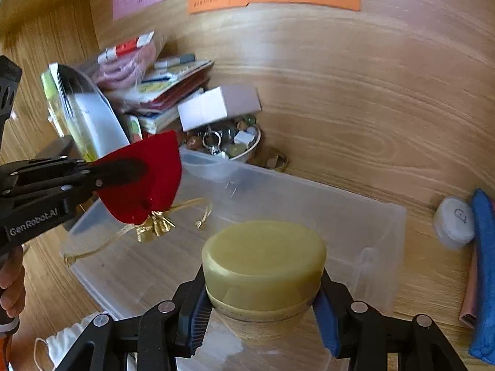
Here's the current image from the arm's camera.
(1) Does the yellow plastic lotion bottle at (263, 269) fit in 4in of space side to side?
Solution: Yes.
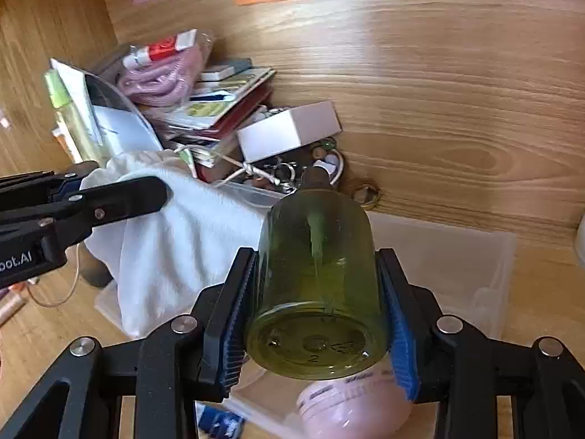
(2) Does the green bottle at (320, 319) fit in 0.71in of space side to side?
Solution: No.
